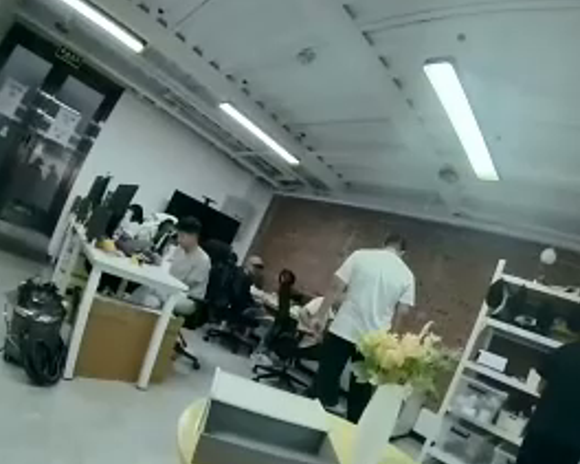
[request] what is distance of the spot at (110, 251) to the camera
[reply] Around 214.8 cm.
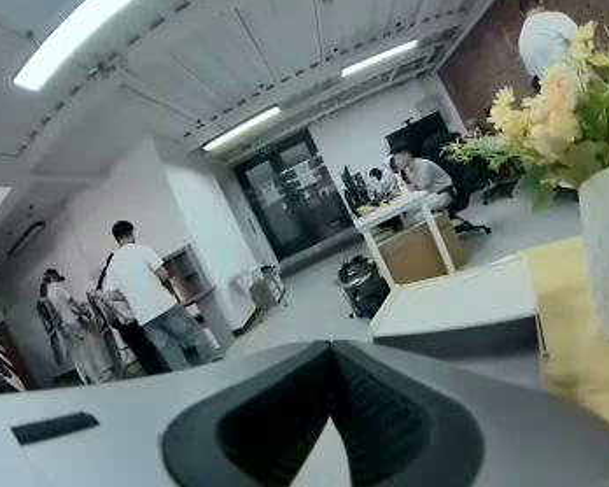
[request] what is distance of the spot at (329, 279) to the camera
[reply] Around 365.7 cm.
